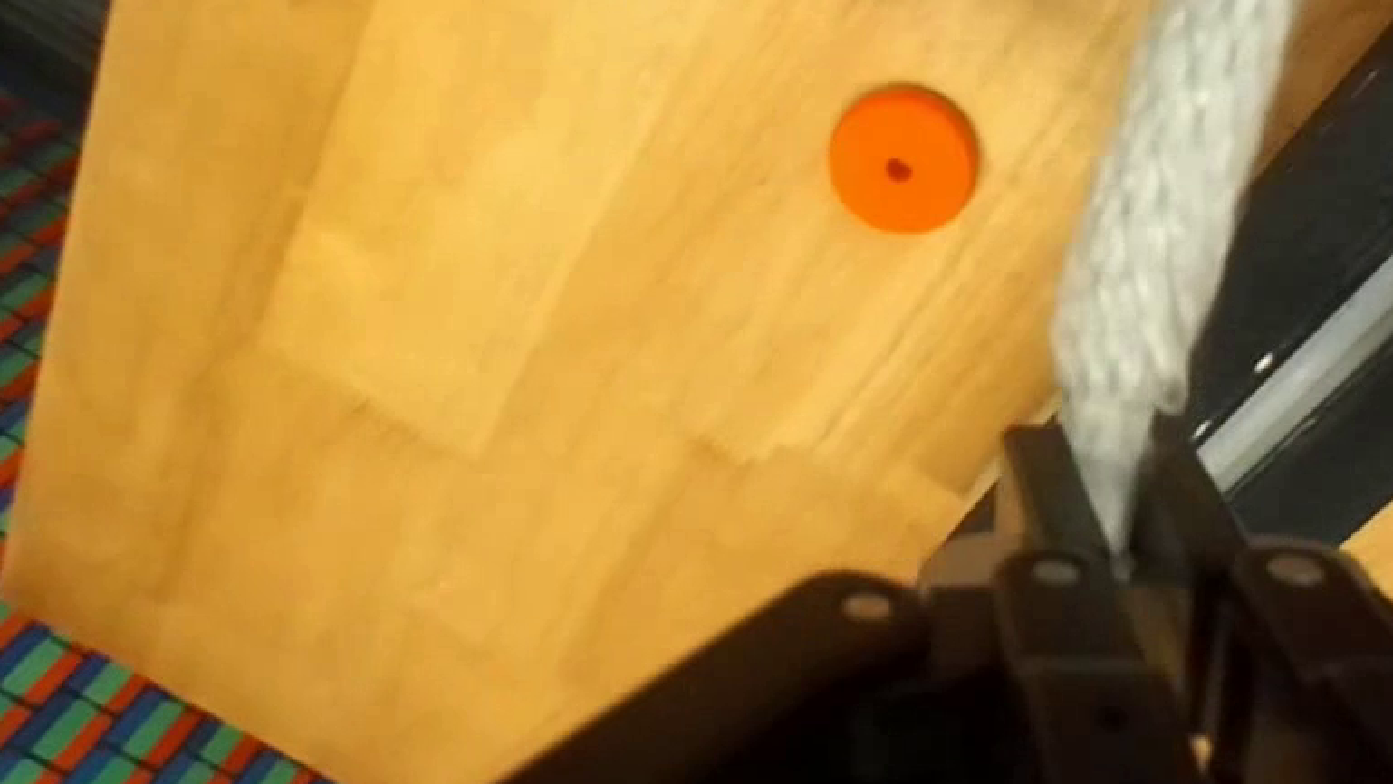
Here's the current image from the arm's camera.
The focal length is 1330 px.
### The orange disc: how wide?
4 cm

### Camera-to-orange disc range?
32 cm

